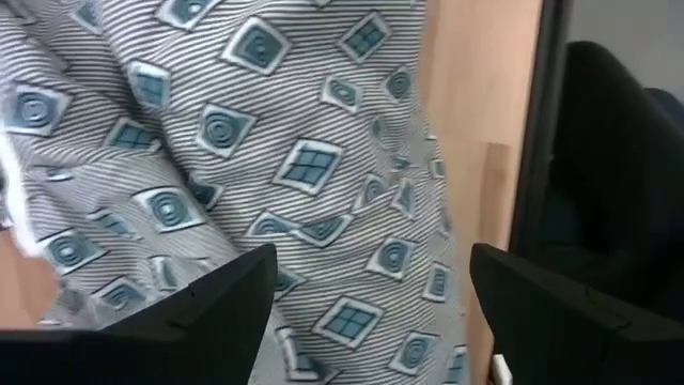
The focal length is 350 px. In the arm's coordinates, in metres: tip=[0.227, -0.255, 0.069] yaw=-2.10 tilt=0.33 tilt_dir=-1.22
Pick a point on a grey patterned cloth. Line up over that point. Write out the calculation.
Grey patterned cloth: pixel (267, 160)
Going straight down, the gripper lands at: (361, 242)
Error right in the image ~ -0.034 m
Error up in the image ~ 0.030 m
Image right, in the arm's axes = (cos(yaw), sin(yaw)) = (cos(-2.10), sin(-2.10)) = (-0.505, -0.863)
Image up, in the arm's axes = (-sin(yaw), cos(yaw)) = (0.863, -0.505)
Move = error right * image right + error up * image up = -0.034 * (-0.505, -0.863) + 0.030 * (0.863, -0.505) = (0.043, 0.014) m
New position = tip + move = (0.227, -0.255) + (0.043, 0.014) = (0.270, -0.241) m
Length of the move = sqrt(0.043**2 + 0.014**2) = 0.045 m
Lined up before moving (within 0.02 m)? 0.045 >= 0.02, so no
